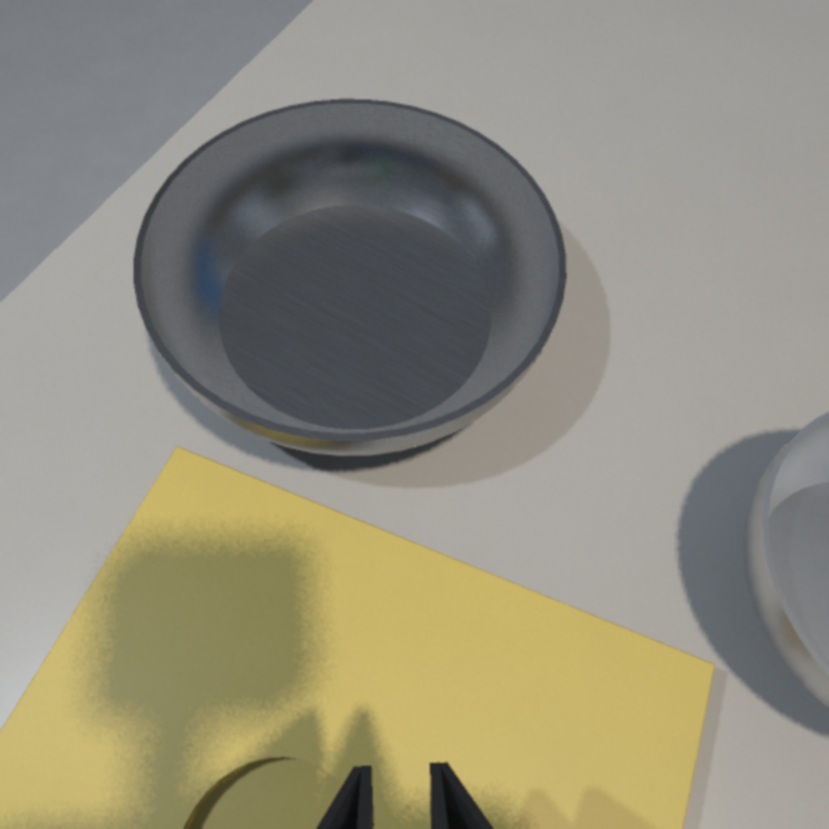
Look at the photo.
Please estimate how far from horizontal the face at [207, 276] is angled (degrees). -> 43
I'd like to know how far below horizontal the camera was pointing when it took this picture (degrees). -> 63
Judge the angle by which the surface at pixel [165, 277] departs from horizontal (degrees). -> 68
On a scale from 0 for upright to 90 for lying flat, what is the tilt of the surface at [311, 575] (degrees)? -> 90
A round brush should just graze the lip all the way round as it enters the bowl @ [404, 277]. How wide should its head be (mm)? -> 116
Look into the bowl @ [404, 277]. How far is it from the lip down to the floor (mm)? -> 29
